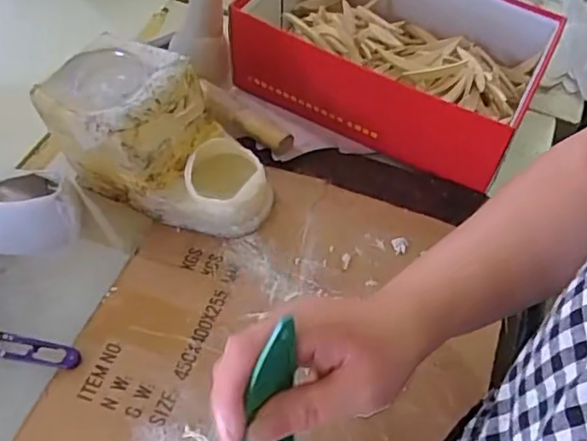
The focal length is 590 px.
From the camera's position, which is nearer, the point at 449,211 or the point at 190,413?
the point at 190,413

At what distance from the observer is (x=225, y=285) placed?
54.0cm

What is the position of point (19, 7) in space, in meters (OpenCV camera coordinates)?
(-0.368, -0.288, 0.827)

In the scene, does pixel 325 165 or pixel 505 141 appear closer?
pixel 505 141

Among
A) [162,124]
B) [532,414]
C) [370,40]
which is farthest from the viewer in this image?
[370,40]

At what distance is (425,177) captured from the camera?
625 millimetres

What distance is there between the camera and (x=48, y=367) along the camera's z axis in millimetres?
505

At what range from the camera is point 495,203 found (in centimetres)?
39.2

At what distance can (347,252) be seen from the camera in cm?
55.7

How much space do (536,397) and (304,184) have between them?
0.367 meters

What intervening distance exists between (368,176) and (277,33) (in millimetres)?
174

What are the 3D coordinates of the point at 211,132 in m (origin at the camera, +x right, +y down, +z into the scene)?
(-0.080, -0.087, 0.590)

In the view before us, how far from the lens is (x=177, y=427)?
47.2cm

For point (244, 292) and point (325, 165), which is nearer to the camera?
point (244, 292)

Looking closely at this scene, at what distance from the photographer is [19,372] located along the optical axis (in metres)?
0.504

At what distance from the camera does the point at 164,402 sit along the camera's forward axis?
48.5cm

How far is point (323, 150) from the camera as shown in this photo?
63.7 cm

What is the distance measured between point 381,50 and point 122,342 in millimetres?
427

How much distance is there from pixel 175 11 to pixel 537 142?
49.9cm

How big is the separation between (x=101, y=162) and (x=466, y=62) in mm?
394

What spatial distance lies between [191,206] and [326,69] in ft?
0.651

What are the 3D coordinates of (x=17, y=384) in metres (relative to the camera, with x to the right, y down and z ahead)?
(-0.219, 0.130, 0.500)

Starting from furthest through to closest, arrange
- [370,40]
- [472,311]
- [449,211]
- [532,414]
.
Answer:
[370,40] → [449,211] → [472,311] → [532,414]
